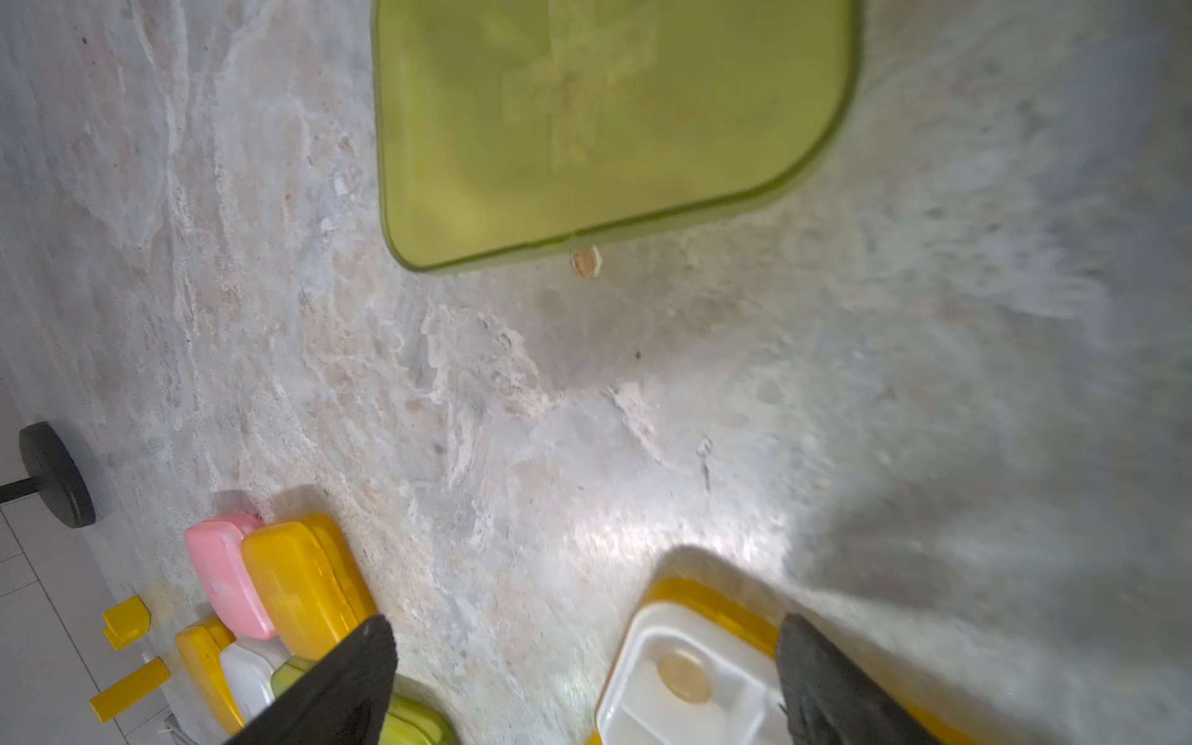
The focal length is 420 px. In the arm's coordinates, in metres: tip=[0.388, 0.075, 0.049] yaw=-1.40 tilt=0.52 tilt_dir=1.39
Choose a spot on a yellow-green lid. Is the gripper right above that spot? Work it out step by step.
Yellow-green lid: at (577, 122)
Spot straight below the gripper: (638, 542)
Gap right in the picture ~ -0.017 m
Gap up in the picture ~ 0.104 m
Picture right, in the arm's axes = (cos(yaw), sin(yaw)) = (cos(-1.40), sin(-1.40)) = (0.170, -0.985)
Picture up, in the arm's axes = (-sin(yaw), cos(yaw)) = (0.985, 0.170)
Move = gap right * picture right + gap up * picture up = -0.017 * (0.170, -0.985) + 0.104 * (0.985, 0.170) = (0.100, 0.034) m
Goal = tip + move = (0.388, 0.075) + (0.100, 0.034) = (0.488, 0.109) m
Distance to move = sqrt(0.100**2 + 0.034**2) = 0.106 m
Lined up (within 0.02 m)? 0.106 >= 0.02, so no
